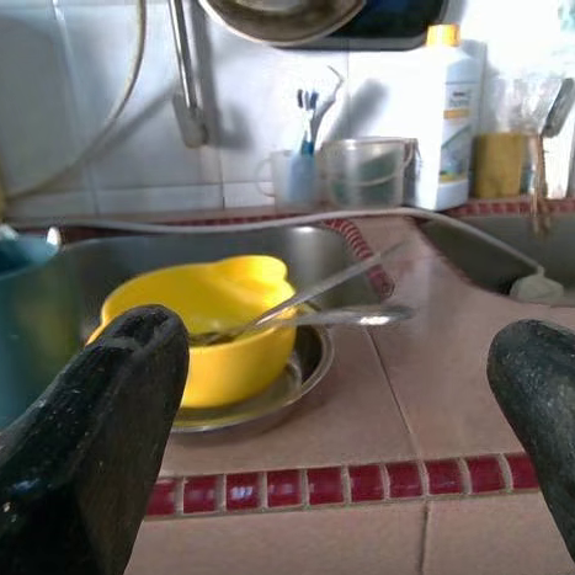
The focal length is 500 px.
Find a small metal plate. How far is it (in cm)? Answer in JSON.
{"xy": [248, 418], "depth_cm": 24.1}
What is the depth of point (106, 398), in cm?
6.7
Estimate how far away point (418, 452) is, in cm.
25.4
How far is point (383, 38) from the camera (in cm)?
65.0
